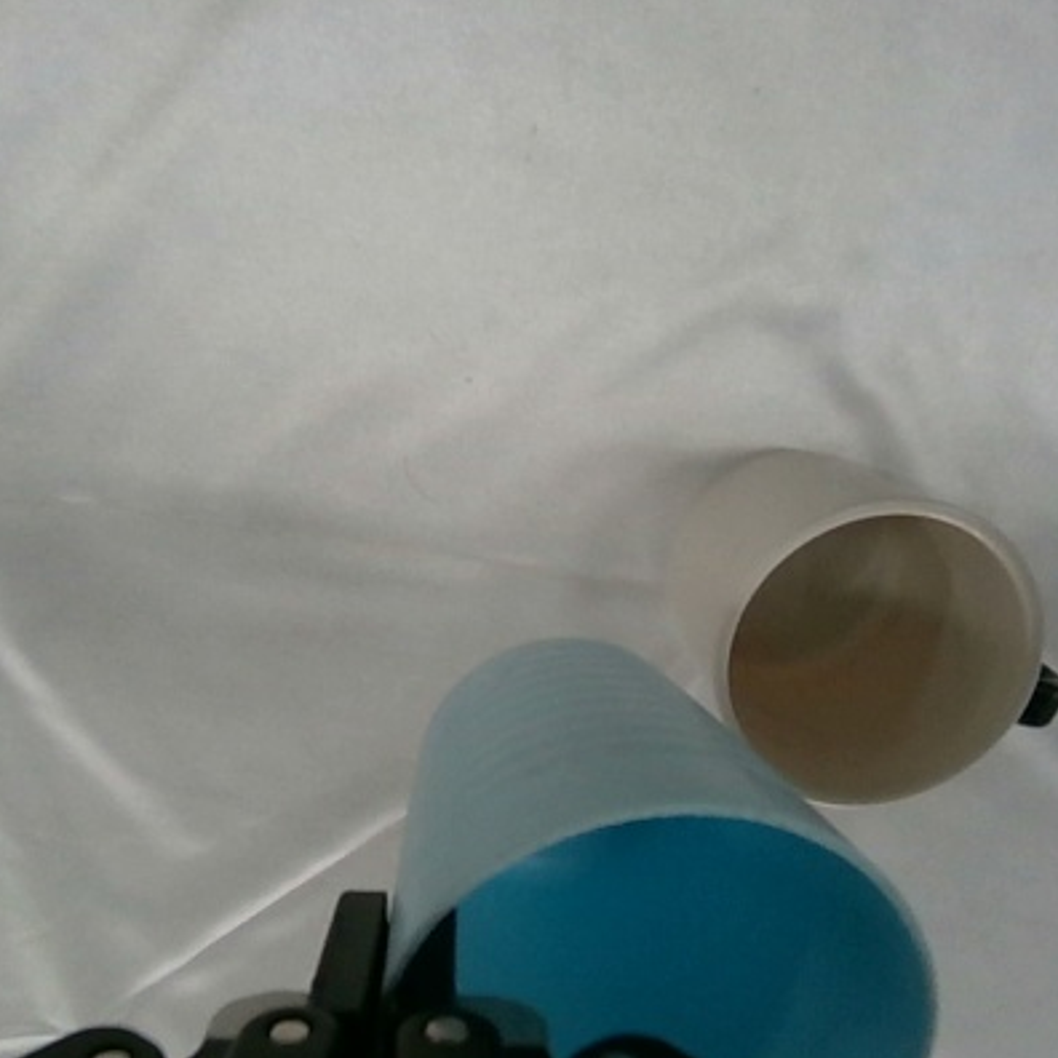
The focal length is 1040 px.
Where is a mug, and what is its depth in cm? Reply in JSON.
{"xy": [880, 623], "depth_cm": 37.1}
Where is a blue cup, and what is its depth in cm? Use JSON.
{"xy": [666, 899], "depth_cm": 22.0}
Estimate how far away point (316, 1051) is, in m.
0.12
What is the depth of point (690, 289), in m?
0.34
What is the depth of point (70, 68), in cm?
31.1
